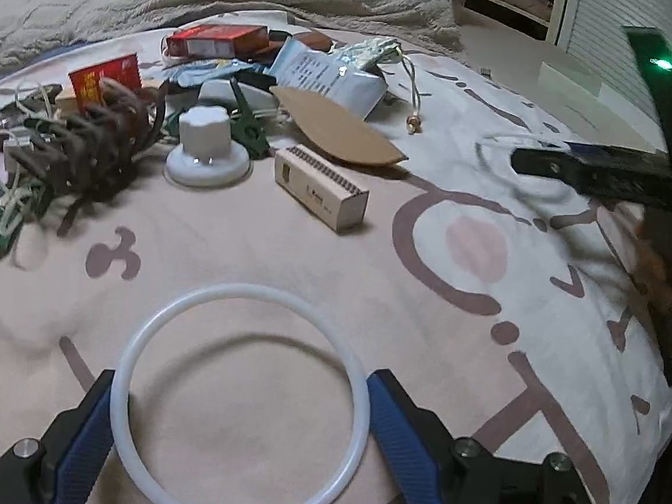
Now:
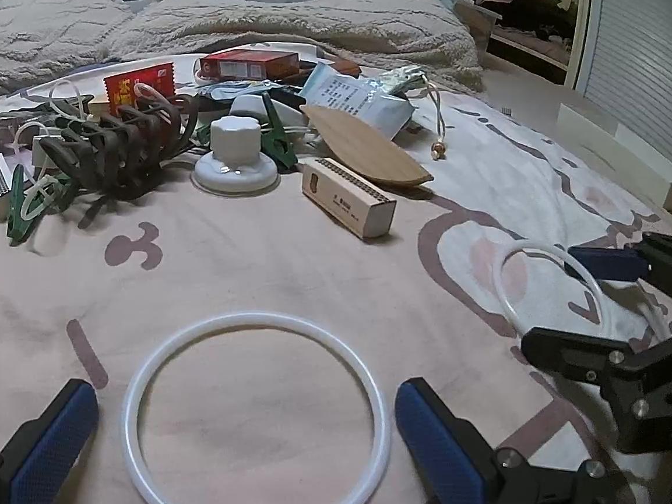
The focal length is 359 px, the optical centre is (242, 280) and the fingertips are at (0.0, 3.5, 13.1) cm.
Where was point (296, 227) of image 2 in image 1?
[270, 222]
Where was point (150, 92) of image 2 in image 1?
[115, 87]
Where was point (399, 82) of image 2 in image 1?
[372, 56]
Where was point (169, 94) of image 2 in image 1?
[135, 86]
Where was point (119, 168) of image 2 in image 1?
[91, 167]
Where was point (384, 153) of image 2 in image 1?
[357, 135]
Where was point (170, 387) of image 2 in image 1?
[159, 395]
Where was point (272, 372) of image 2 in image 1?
[252, 374]
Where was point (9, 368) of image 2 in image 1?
[9, 390]
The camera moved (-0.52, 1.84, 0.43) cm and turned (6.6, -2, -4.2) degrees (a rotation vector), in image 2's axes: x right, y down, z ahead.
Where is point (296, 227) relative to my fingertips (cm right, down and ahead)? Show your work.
In image 1: (270, 222)
Lens distortion: small
With the camera's turn undone = (270, 222) rotated by (-6.6, 2, 4.2) degrees = (285, 266)
Shift in y = 266 - 227 = 39 px
Pixels from centre = 266 - 280 = -14 px
Depth = (focal length * move down - pixels from centre * move ahead) / shift = (359 * 1.84 - (-14) * 0.43) / 39 = (660.56 - (-6.02)) / 39 = 666.58 / 39 = 17.1 cm
Right of the camera = (x - centre x) * depth / focal length = (296 - 242) * 17.1 / 359 = 2.6 cm
Down from the camera = (y - centre y) * depth / focal length = (227 - 280) * 17.1 / 359 = -2.5 cm
From the fingertips = (right, down, depth) - fingertips = (2.6, -2.5, 17.1) - (0.0, 3.5, 13.1) = (2.6, -6.0, 4.0) cm
If I closed now, would that point be between the fingertips? no
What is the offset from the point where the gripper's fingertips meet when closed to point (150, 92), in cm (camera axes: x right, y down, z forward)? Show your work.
In image 1: (115, 87)
Lens distortion: too large to triangulate
Estimated depth ≈ 21.5 cm
Right of the camera ≈ -6.3 cm
Down from the camera ≈ -12.9 cm
From the fingertips = (right, down, depth) - fingertips = (-6.3, -12.9, 21.5) - (0.0, 3.5, 13.1) = (-6.3, -16.4, 8.4) cm
If I closed now, would that point be between the fingertips? no
